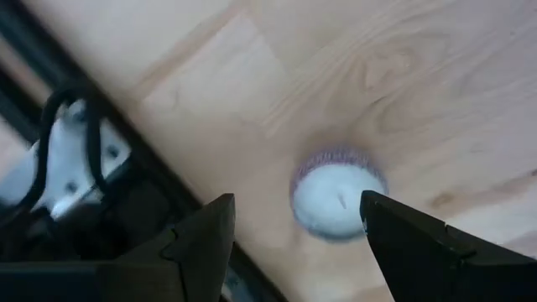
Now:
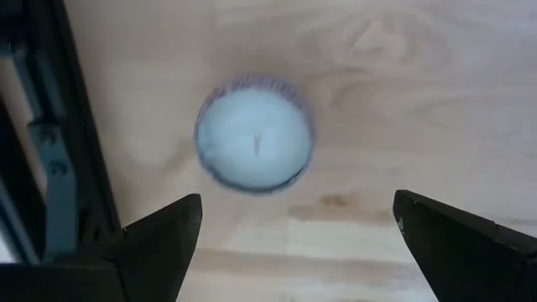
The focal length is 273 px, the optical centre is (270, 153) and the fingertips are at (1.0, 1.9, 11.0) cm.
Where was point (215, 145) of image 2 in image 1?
[313, 218]
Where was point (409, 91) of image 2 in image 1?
[438, 82]
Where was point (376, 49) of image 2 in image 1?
[384, 75]
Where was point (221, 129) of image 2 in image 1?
[311, 204]
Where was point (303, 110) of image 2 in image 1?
[356, 161]
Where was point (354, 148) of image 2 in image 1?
[426, 151]
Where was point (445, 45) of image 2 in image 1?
[441, 33]
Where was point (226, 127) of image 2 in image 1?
[314, 202]
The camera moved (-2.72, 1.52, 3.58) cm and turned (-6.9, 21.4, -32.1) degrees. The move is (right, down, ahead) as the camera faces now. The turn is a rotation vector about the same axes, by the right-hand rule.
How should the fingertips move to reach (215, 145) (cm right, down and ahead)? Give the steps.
In image 1: (313, 218)
Lens distortion: small
With the camera's turn undone = (313, 218) rotated by (6.9, -21.4, 32.1) degrees = (182, 171)
Shift in x = 182 - 215 = -33 px
Pixels from centre = 182 - 270 = -88 px
Depth = (focal length * move right - pixels from centre * move ahead) / shift = (273 * (-2.72) - (-88) * 3.58) / (-33) = (-742.56 - (-315.04)) / (-33) = -427.52 / (-33) = 13.0 cm
Right of the camera = (x - centre x) * depth / focal length = (215 - 270) * 13.0 / 273 = -2.6 cm
Down from the camera = (y - centre y) * depth / focal length = (145 - 153) * 13.0 / 273 = -0.4 cm
From the fingertips = (right, down, depth) - fingertips = (-2.6, -0.4, 13.0) - (1.0, 1.9, 11.0) = (-3.6, -2.3, 2.0) cm
Between the fingers? no
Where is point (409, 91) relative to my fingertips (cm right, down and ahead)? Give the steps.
In image 1: (438, 82)
Lens distortion: small
With the camera's turn undone = (438, 82) rotated by (6.9, -21.4, 32.1) degrees = (343, 123)
Shift in x = 343 - 409 = -66 px
Pixels from centre = 343 - 270 = 73 px
Depth = (focal length * move right - pixels from centre * move ahead) / shift = (273 * (-2.72) - 73 * 3.58) / (-66) = (-742.56 - 261.34) / (-66) = -1003.9 / (-66) = 15.2 cm
Right of the camera = (x - centre x) * depth / focal length = (409 - 270) * 15.2 / 273 = 7.7 cm
Down from the camera = (y - centre y) * depth / focal length = (91 - 153) * 15.2 / 273 = -3.5 cm
From the fingertips = (right, down, depth) - fingertips = (7.7, -3.5, 15.2) - (1.0, 1.9, 11.0) = (6.7, -5.4, 4.2) cm
Between the fingers? no
